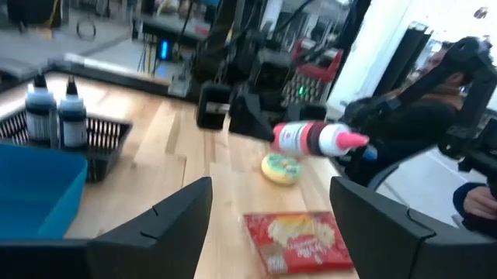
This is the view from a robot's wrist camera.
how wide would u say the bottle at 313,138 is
Approximately 32 mm

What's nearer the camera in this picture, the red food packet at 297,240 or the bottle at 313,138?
The bottle

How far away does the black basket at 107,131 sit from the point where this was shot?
Approximately 415 mm

